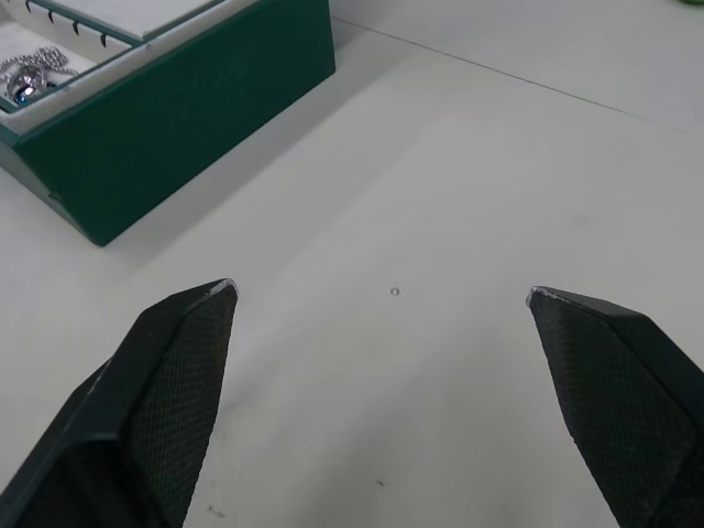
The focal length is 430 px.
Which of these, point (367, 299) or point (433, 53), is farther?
point (433, 53)

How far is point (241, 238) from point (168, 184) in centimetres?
4.9

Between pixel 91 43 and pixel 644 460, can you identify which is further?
pixel 91 43

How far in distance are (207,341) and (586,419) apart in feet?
0.239

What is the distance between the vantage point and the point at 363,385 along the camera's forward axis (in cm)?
14.2

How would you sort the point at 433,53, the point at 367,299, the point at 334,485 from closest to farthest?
1. the point at 334,485
2. the point at 367,299
3. the point at 433,53

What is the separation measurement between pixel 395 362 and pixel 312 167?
0.361ft

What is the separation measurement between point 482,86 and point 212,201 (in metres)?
0.161

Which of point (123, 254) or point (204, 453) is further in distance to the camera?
point (123, 254)

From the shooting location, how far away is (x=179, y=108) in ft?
0.621

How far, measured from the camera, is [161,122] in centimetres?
18.5

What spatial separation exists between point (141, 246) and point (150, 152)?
0.042 meters

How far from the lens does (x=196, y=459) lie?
0.244ft

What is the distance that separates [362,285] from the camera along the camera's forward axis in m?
0.168

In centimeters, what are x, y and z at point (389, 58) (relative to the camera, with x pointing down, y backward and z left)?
(-12.8, -26.8, -2.4)

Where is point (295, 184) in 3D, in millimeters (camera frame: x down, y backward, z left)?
(-38, -207, 27)

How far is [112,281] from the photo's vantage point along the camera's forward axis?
0.180 m

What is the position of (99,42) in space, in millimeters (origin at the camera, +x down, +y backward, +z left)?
(-100, -193, 114)

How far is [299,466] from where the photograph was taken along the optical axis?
0.412 feet

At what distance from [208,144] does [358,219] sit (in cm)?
8.6

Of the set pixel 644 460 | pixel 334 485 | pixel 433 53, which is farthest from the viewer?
pixel 433 53

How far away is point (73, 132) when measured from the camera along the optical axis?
15.9 cm

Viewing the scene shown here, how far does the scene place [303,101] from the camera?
24.6cm
